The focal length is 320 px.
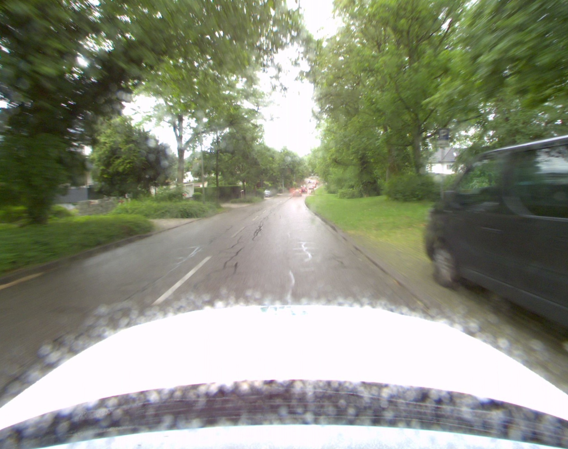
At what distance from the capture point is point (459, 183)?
4329mm

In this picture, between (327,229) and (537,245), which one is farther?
(327,229)

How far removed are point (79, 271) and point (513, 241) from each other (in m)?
7.41

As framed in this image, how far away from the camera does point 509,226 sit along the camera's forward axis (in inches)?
130

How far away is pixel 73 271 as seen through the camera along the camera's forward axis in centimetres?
678

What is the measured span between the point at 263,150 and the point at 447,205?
139 feet

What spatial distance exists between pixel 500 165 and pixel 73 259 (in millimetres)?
8896

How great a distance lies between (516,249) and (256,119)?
22.4m

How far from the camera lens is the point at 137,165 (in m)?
24.3

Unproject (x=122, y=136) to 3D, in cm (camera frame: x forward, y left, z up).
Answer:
(2431, 1260, 679)

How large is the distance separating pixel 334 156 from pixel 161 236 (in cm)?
3108

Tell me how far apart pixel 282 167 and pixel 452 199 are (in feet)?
233

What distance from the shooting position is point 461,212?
429 cm

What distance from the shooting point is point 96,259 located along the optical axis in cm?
799

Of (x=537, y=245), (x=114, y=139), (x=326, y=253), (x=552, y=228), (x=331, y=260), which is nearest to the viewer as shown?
(x=552, y=228)

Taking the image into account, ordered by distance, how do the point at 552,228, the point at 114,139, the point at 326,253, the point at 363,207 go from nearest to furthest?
the point at 552,228 → the point at 326,253 → the point at 363,207 → the point at 114,139

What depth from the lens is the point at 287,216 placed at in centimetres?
1825

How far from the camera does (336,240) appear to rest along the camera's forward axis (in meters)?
9.44

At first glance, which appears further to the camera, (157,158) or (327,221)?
(157,158)

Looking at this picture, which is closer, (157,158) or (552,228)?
(552,228)

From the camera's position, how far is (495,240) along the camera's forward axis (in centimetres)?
362

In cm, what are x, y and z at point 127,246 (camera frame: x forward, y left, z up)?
(986, 477, -64)

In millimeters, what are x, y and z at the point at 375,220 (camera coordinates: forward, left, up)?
(12070, -3379, 183)
